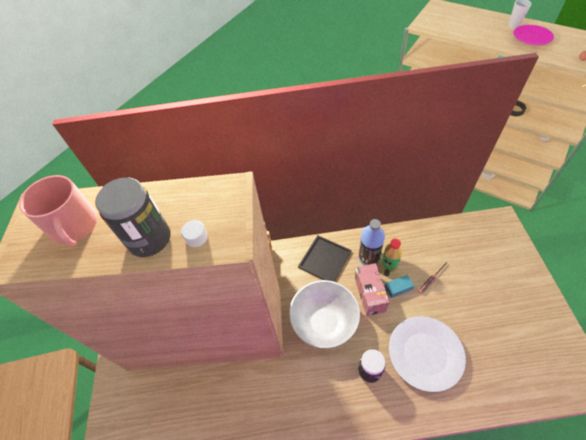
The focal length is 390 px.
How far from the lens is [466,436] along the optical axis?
155.9cm

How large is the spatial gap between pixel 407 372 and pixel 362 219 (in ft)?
2.500

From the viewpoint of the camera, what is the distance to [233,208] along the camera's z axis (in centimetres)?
69.6

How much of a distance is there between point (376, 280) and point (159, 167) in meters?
0.784

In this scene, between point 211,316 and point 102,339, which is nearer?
point 211,316

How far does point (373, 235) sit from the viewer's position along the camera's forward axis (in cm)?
110.8

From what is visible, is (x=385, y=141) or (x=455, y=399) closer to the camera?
(x=455, y=399)

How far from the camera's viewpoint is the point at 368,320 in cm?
113.3

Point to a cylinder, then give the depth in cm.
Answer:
(194,233), 64.0 cm

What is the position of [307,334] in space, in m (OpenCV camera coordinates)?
(0.041, 0.327, 1.106)

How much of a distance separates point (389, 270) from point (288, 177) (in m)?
0.483

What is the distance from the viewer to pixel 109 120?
1.098 metres

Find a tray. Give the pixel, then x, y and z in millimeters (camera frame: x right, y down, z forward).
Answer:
(324, 259), at (104, 128, 1256)

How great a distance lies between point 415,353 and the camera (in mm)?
1067

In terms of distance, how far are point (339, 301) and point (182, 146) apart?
2.242 ft

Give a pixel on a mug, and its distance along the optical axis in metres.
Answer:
[64,217], 0.632 metres

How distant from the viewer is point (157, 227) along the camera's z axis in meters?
0.615

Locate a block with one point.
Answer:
(399,286)

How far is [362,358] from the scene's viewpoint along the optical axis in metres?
0.981

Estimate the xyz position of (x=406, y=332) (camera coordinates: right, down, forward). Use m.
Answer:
(0.322, 0.320, 1.095)
